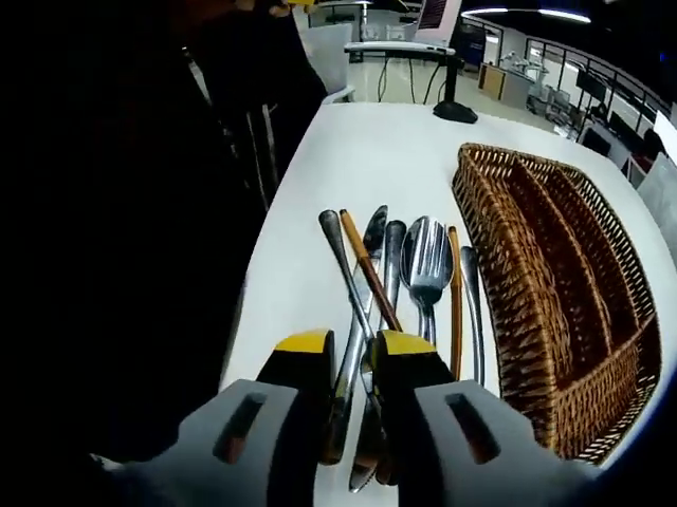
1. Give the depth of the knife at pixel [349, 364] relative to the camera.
about 12.2 centimeters
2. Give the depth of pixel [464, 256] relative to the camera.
about 17.9 centimeters
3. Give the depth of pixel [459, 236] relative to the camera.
about 19.5 centimeters
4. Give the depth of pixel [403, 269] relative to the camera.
about 16.8 centimeters
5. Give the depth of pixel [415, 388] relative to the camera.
about 6.2 centimeters
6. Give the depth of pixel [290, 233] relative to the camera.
about 19.9 centimeters
